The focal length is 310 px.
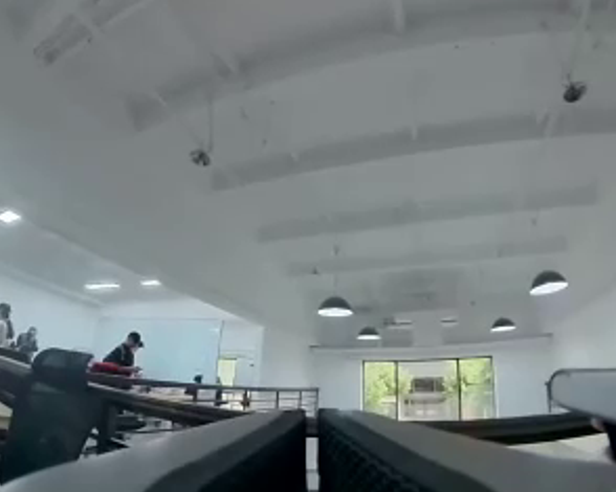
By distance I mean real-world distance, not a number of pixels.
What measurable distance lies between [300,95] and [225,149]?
1.25 m

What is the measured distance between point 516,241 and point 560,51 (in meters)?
3.55

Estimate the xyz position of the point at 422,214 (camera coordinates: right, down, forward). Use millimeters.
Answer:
(1724, -477, 4601)

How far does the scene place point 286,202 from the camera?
185.45 inches

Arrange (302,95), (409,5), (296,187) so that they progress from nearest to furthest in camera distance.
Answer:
(409,5), (302,95), (296,187)

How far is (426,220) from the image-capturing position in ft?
15.05

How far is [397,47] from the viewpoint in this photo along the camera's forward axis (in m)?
2.28

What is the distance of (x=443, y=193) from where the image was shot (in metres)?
4.28

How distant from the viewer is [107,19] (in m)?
1.87

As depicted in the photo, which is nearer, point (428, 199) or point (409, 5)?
point (409, 5)

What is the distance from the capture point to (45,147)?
7.446 ft

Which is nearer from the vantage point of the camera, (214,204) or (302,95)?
(302,95)

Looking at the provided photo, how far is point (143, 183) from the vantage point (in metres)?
3.36

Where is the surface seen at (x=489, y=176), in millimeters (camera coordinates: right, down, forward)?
(2431, -931, 3858)

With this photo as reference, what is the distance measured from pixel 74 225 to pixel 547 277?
216.40 inches

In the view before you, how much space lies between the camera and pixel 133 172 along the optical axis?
3224 mm

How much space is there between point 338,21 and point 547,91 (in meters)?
2.24

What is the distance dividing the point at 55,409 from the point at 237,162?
3388 mm

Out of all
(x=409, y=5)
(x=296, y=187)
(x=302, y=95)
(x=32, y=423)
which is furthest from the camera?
(x=296, y=187)

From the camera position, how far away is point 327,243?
5.49 meters

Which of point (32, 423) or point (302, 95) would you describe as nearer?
point (32, 423)

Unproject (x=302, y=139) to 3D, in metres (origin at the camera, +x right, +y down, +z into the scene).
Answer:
(-0.060, -1.253, 3.578)

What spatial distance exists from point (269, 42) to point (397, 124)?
163.2 centimetres
